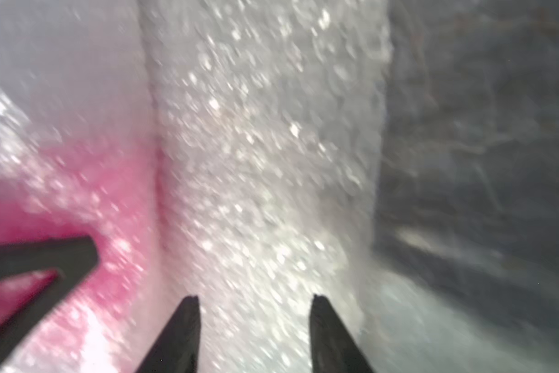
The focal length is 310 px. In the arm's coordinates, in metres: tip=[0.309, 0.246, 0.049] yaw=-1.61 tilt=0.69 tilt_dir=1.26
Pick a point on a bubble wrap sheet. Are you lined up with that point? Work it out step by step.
Bubble wrap sheet: pixel (238, 47)
Where the gripper would land if lowered vertically: (310, 256)
Error right in the image ~ -0.035 m
Error up in the image ~ 0.074 m
Image right, in the arm's axes = (cos(yaw), sin(yaw)) = (cos(-1.61), sin(-1.61)) = (-0.039, -0.999)
Image up, in the arm's axes = (-sin(yaw), cos(yaw)) = (0.999, -0.039)
Move = error right * image right + error up * image up = -0.035 * (-0.039, -0.999) + 0.074 * (0.999, -0.039) = (0.075, 0.032) m
Goal = tip + move = (0.309, 0.246) + (0.075, 0.032) = (0.384, 0.278) m
Length of the move = sqrt(0.075**2 + 0.032**2) = 0.082 m
Lined up (within 0.02 m)? 0.082 >= 0.02, so no
